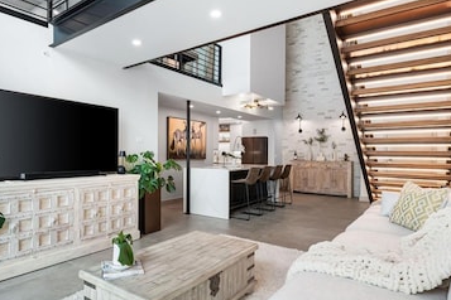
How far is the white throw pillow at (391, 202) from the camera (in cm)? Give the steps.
Endpoints: (387, 191), (387, 216)
Actual size ≈ 27.5 cm
Size in the image = 216 - 191 = 25 px
Focal length ≈ 290 px
Distance = focal length × actual size / size in the image = 290 × 27.5 / 25 = 319.0 cm
